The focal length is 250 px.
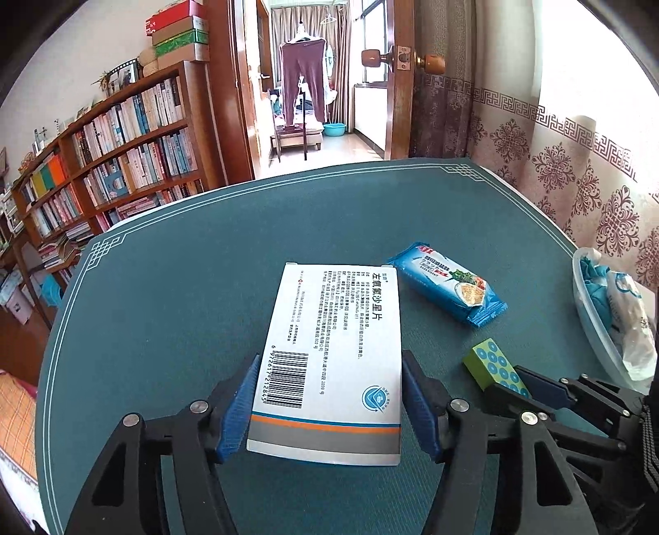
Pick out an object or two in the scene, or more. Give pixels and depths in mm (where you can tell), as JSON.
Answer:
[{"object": "white medicine box", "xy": [336, 346], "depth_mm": 113}, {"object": "bookshelf", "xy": [103, 185]}, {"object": "green table", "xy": [185, 288], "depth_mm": 221}]

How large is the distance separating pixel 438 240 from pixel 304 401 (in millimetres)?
233

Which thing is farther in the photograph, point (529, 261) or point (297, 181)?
point (297, 181)

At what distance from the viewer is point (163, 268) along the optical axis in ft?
0.793

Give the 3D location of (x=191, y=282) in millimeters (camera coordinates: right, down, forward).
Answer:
(-140, -8, 227)

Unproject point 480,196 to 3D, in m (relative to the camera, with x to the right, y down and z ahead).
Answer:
(0.239, -0.150, 0.339)

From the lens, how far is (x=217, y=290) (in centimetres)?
22.0

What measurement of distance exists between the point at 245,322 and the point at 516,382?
0.704 ft

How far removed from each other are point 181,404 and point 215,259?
0.502ft

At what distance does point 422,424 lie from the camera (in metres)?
0.078

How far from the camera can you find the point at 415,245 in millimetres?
223

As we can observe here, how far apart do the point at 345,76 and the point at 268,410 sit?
14.170 ft

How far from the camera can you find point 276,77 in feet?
6.802

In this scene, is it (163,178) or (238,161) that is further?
(238,161)

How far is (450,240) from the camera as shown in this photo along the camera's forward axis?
26.1 centimetres

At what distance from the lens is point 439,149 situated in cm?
70.5

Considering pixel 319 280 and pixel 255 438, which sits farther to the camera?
pixel 319 280

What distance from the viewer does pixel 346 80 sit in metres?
2.908
